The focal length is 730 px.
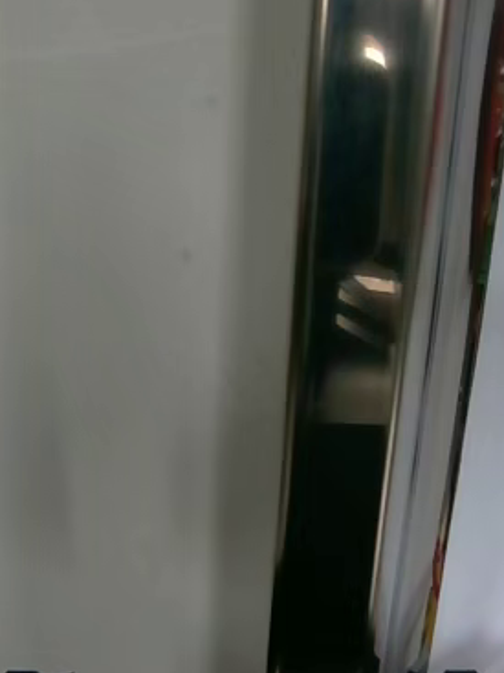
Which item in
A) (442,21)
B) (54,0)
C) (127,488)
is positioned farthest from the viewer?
(127,488)

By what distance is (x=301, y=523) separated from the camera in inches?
3.09

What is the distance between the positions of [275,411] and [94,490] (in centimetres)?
3.3

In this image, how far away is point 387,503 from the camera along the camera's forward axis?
0.077 metres

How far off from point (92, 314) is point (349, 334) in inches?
1.99

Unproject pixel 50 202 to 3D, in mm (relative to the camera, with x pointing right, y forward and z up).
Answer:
(-29, 105, 19)

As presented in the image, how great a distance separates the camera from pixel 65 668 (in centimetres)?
12.9

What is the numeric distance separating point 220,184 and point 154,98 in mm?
15

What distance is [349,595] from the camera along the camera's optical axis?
8.0cm

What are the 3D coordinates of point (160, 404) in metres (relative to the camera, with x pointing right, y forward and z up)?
(-0.014, 0.112, -0.011)

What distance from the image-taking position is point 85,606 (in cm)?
12.5

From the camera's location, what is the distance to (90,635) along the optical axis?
0.416ft

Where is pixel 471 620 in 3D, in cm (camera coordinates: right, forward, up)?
(3.5, 11.5, -4.5)

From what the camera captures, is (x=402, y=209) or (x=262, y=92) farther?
(x=262, y=92)

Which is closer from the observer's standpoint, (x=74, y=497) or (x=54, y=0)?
(x=54, y=0)

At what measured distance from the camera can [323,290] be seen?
7.1cm

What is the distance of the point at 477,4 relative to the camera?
7.0 centimetres

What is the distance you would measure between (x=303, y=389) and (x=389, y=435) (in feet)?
0.033

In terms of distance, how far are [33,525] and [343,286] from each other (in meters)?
0.077

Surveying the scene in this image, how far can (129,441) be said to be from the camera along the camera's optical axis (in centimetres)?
11.5

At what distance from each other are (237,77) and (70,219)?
3.1cm

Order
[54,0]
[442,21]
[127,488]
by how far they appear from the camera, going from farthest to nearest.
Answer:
[127,488]
[54,0]
[442,21]

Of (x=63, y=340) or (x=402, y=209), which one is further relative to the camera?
(x=63, y=340)
